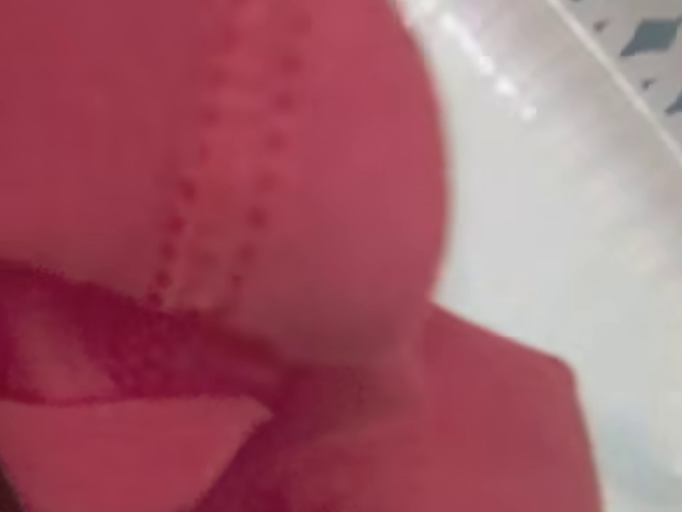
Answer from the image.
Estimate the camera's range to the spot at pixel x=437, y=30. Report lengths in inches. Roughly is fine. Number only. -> 6
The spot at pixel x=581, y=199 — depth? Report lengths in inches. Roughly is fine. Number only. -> 6
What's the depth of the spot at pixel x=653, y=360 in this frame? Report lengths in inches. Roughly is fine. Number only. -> 6
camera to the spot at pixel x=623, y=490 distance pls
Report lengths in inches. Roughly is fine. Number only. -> 6
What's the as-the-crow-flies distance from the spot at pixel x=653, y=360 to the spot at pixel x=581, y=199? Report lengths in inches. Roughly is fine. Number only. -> 1
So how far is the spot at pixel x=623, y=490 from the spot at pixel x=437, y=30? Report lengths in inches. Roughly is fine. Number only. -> 3
